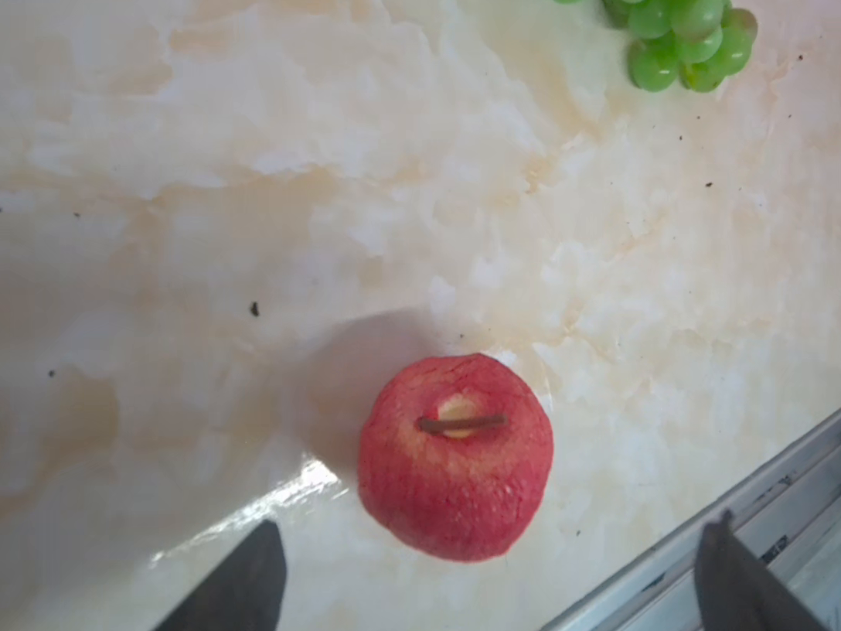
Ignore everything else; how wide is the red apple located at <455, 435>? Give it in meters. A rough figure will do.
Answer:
0.05 meters.
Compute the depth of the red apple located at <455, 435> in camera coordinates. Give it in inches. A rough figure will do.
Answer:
5 inches.
